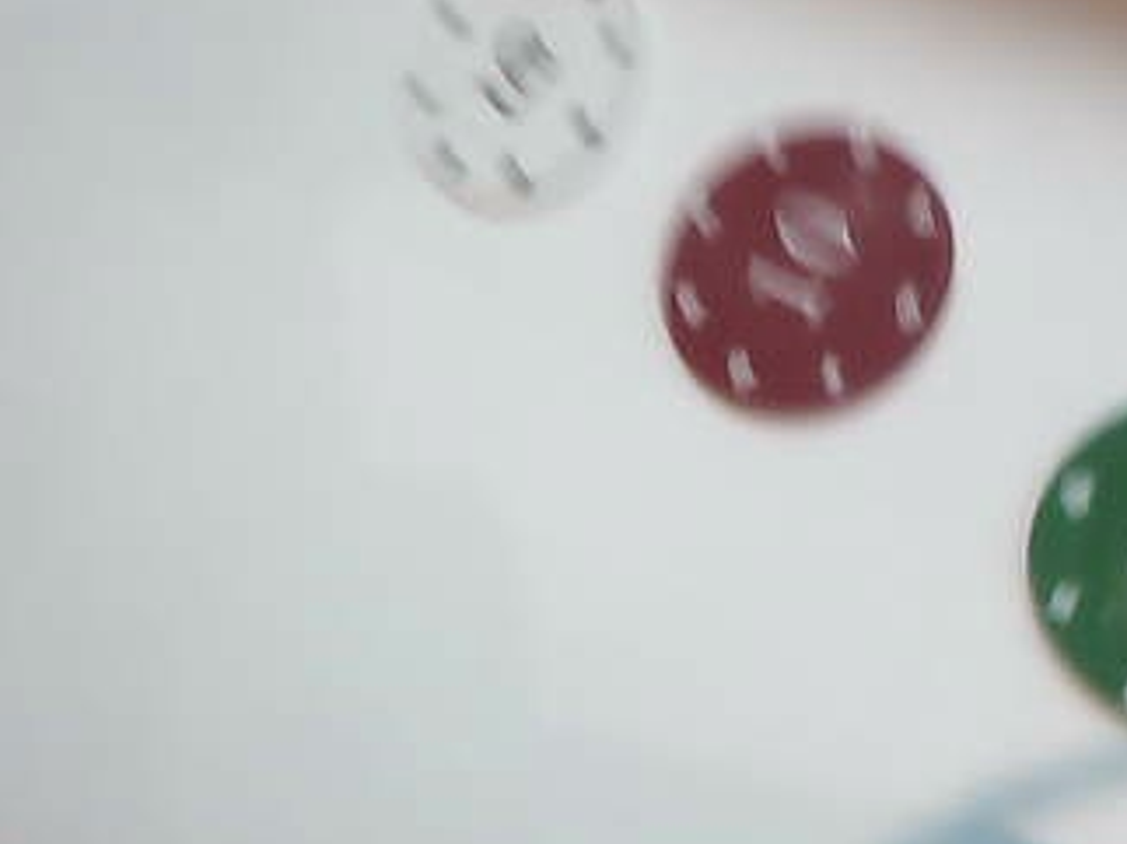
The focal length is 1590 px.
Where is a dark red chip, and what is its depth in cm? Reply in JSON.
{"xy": [806, 285], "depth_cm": 20.3}
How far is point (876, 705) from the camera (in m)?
0.191
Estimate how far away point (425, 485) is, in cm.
23.0
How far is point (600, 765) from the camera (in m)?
0.208
